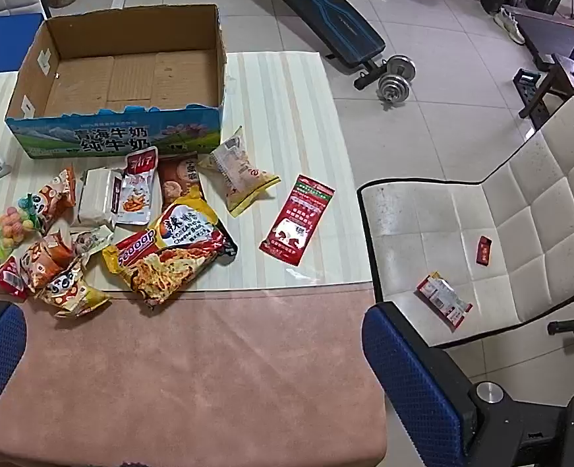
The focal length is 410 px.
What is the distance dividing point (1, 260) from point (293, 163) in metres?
0.48

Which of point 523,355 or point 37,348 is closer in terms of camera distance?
point 37,348

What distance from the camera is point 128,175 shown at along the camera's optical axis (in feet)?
1.87

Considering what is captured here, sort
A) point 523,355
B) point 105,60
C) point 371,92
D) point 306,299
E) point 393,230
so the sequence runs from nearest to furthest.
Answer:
point 306,299
point 105,60
point 393,230
point 523,355
point 371,92

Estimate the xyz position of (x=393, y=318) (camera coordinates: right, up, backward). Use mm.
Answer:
(32, -26, -117)

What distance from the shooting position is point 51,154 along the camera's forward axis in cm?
57.0

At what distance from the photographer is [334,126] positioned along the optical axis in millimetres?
682

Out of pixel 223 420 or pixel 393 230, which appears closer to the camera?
pixel 223 420

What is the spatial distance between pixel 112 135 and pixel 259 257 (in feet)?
0.92

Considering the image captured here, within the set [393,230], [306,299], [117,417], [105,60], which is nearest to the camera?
[117,417]

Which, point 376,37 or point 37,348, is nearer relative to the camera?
point 37,348

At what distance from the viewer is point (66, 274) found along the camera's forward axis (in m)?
0.47

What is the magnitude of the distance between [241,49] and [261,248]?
57.47 inches

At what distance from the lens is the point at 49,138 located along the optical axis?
531 mm

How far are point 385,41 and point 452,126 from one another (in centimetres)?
56.7

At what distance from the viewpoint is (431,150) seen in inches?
63.46

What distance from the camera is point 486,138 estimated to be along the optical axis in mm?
1696

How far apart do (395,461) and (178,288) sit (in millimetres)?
962

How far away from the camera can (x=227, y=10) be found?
1843 millimetres

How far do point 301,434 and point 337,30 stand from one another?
5.565 feet

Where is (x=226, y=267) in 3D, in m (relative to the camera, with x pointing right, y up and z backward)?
(-0.081, -0.046, -0.550)

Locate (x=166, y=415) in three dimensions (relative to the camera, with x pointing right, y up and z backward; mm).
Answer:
(-137, -231, -457)

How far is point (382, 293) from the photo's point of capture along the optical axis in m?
0.88
